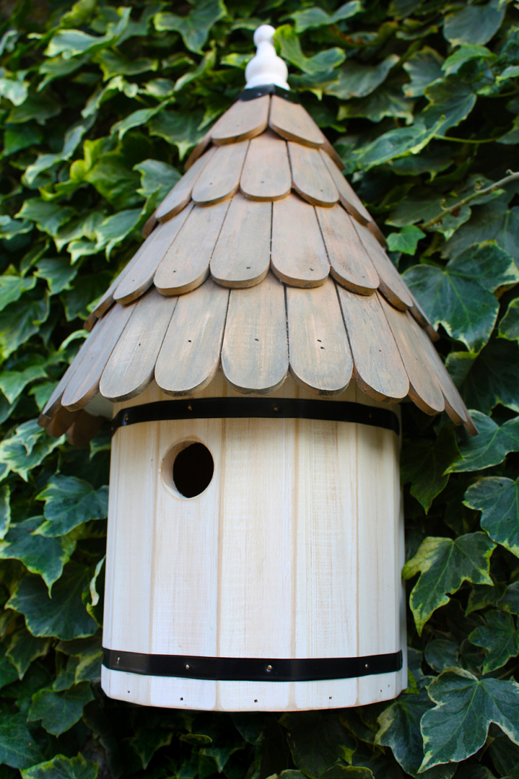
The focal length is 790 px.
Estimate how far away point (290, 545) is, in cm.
45.0
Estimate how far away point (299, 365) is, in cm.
43.0
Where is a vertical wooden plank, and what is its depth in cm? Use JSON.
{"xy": [255, 552], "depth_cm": 44.8}
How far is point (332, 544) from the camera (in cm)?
45.9
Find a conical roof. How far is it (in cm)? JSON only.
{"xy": [258, 281], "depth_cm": 46.6}
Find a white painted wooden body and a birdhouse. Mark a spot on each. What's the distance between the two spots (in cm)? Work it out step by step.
White painted wooden body: pixel (256, 554), depth ≈ 44.8 cm
Birdhouse: pixel (255, 428), depth ≈ 46.2 cm
Difference in the image plane ≈ 7.1 cm
Depth difference = 46.2 − 44.8 = 1.4 cm
Total distance = √(difference in the image plane² + depth difference²) = √(7.1² + 1.4²) = 7.2 cm
